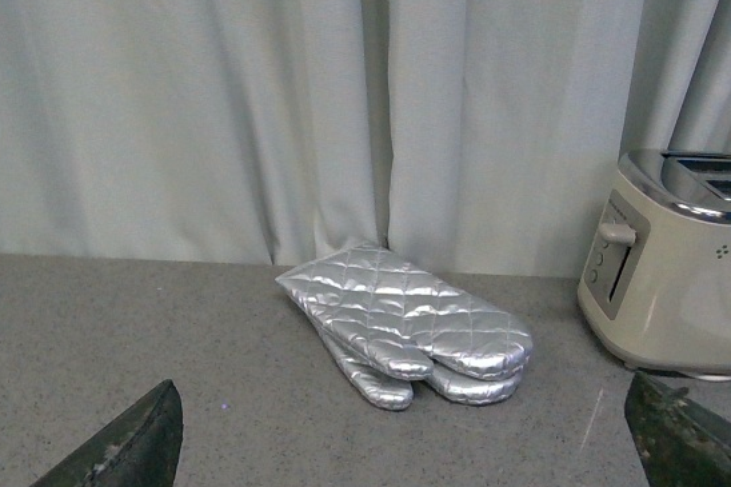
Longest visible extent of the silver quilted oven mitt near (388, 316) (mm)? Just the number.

278

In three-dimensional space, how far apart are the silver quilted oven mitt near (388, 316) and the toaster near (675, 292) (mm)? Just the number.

269

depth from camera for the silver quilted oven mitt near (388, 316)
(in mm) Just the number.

561

